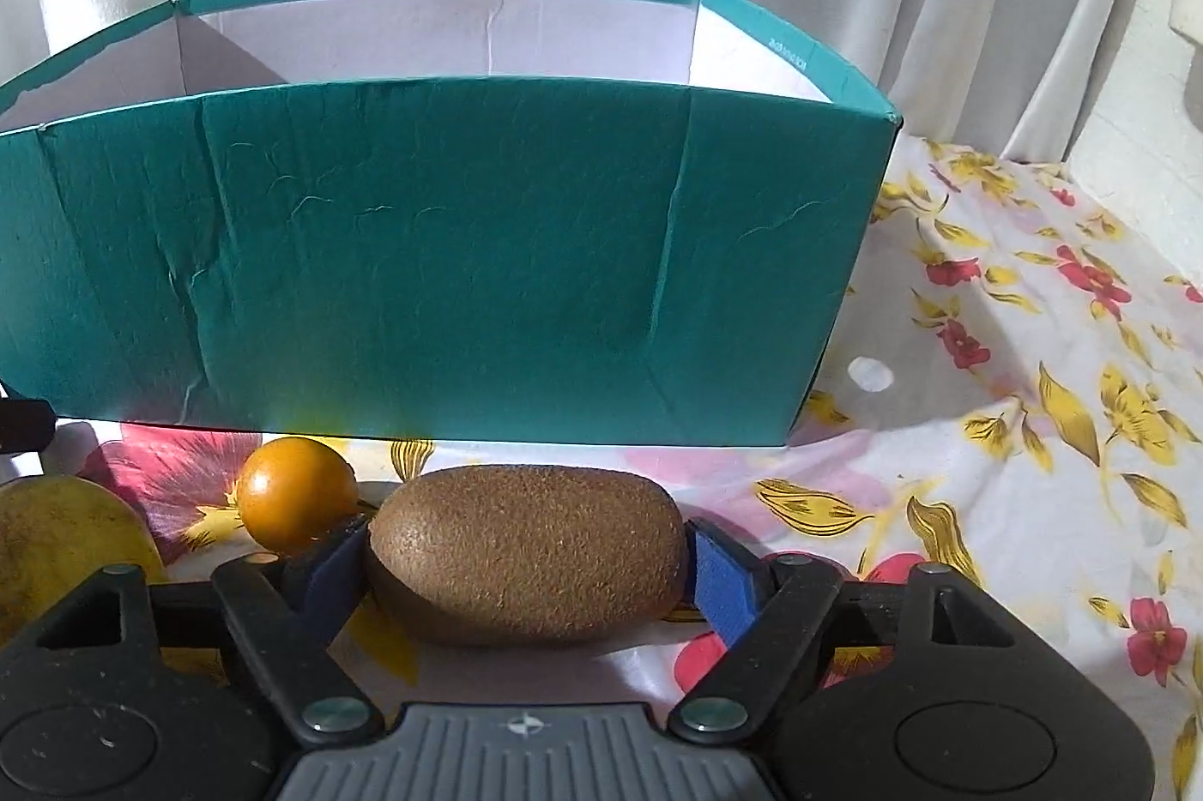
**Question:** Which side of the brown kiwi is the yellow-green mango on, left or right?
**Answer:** left

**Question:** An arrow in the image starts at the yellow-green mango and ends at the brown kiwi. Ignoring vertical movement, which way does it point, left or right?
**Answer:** right

